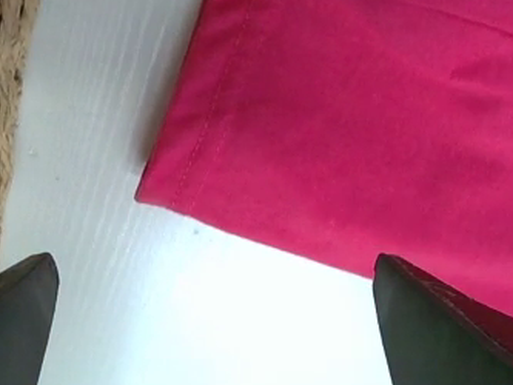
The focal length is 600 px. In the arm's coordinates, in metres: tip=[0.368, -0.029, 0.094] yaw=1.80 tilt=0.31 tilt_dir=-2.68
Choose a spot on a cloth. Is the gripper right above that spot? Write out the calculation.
Cloth: pixel (447, 70)
Where the gripper would land: (215, 134)
Gap right in the picture ~ 0.074 m
Gap up in the picture ~ 0.027 m
Picture right, in the arm's axes = (cos(yaw), sin(yaw)) = (cos(1.80), sin(1.80)) = (-0.227, 0.974)
Picture up, in the arm's axes = (-sin(yaw), cos(yaw)) = (-0.974, -0.227)
Move = gap right * picture right + gap up * picture up = 0.074 * (-0.227, 0.974) + 0.027 * (-0.974, -0.227) = (-0.043, 0.066) m
New position = tip + move = (0.368, -0.029) + (-0.043, 0.066) = (0.325, 0.037) m
Distance to move = sqrt((-0.043)**2 + 0.066**2) = 0.079 m
Lined up (within 0.02 m)? 0.079 >= 0.02, so no
